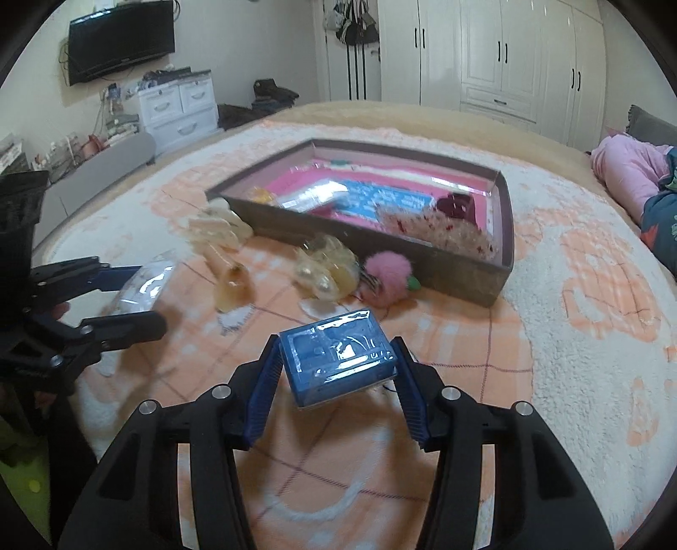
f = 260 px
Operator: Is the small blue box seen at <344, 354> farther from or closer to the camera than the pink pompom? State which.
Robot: closer
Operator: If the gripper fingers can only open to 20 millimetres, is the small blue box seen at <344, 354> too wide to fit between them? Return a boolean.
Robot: true
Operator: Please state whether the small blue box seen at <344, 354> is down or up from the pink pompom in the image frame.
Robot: down
